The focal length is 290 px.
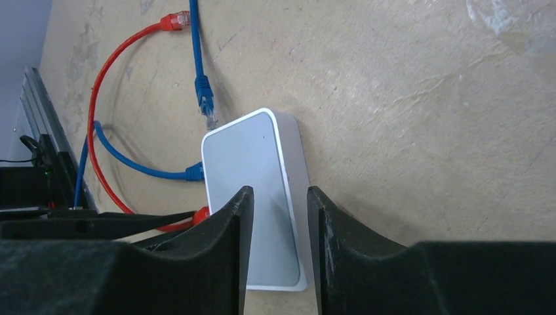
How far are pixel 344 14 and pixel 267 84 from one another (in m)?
0.064

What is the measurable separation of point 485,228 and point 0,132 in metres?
0.866

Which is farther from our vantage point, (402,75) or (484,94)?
(402,75)

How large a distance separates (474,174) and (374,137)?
48mm

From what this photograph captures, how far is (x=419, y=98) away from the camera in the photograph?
13.5 cm

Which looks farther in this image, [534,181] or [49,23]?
[49,23]

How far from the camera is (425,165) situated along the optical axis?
13.4 cm

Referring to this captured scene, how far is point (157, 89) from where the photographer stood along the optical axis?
278 mm

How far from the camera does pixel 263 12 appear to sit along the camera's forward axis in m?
0.196

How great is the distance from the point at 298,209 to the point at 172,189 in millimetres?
154

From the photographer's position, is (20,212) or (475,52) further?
(20,212)

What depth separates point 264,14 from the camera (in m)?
0.195

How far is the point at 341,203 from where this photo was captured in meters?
0.159

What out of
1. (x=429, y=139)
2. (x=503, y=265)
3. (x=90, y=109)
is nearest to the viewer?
(x=503, y=265)

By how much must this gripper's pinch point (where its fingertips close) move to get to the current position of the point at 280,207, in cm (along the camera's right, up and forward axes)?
(0.0, 0.1, 0.9)

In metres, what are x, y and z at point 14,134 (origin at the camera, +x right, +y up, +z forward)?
(-0.601, 0.061, 0.629)

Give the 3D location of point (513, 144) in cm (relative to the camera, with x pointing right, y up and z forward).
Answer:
(9.3, 0.7, 11.4)

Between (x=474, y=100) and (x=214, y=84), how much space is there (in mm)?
176

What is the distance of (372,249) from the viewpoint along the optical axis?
0.260 ft

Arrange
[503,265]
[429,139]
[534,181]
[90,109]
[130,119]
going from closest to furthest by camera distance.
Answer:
[503,265], [534,181], [429,139], [130,119], [90,109]

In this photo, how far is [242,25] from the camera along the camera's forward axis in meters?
0.208

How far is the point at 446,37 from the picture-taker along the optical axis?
0.129 m

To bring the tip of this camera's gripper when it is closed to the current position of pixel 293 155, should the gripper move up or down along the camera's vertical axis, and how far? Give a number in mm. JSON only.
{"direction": "up", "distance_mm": 30}

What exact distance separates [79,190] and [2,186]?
104mm

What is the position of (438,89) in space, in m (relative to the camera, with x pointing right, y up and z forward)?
(0.072, 0.033, 0.130)

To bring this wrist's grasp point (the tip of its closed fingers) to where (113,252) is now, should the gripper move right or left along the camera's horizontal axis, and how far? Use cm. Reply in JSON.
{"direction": "left", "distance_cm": 1.8}

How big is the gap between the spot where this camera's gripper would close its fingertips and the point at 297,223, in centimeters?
1.3
